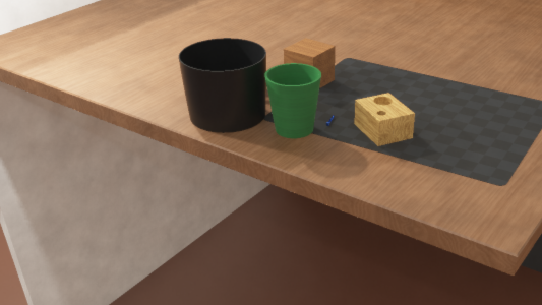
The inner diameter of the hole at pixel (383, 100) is 2.7 cm.
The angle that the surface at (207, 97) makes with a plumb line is 3 deg.
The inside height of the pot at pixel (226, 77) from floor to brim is 8.7 cm.
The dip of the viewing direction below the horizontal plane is 30 deg.
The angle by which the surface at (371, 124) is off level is 90 deg.
